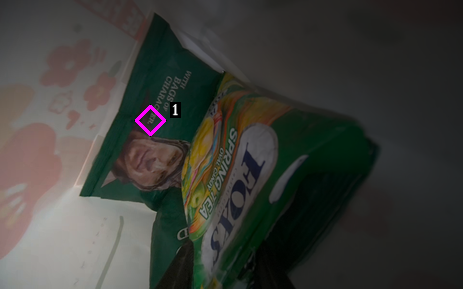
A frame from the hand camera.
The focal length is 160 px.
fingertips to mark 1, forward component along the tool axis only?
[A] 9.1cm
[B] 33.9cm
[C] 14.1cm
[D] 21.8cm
[A] 9.1cm
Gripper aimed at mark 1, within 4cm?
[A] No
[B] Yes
[A] No
